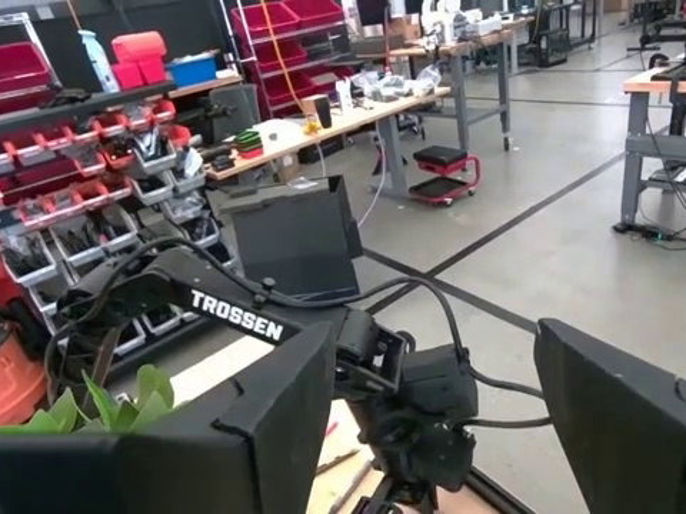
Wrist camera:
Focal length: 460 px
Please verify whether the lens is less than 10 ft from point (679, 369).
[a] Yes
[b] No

[a] Yes

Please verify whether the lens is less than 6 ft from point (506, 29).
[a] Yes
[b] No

[b] No

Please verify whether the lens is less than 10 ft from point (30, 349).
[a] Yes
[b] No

[a] Yes

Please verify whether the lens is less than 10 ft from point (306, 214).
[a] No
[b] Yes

[b] Yes

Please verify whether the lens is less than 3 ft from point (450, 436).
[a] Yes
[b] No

[a] Yes

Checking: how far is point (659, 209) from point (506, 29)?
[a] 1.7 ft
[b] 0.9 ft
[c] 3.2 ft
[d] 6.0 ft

[d] 6.0 ft

